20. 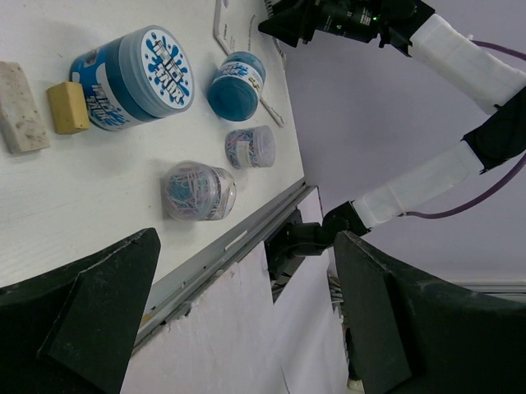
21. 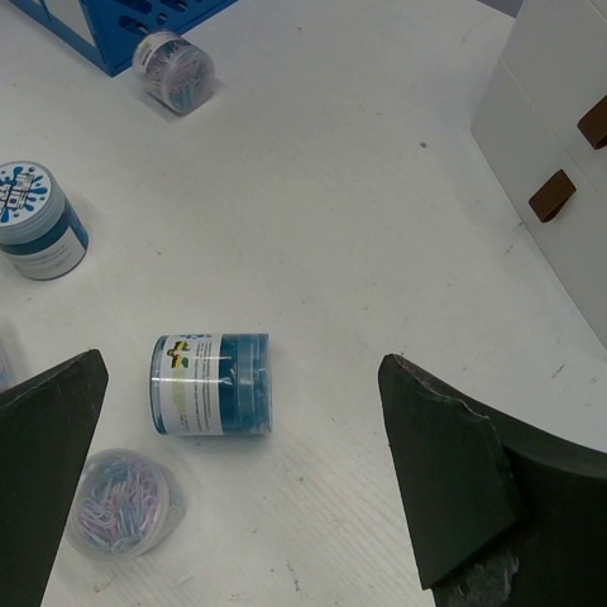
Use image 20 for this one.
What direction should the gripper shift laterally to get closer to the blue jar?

left

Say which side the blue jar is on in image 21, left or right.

left

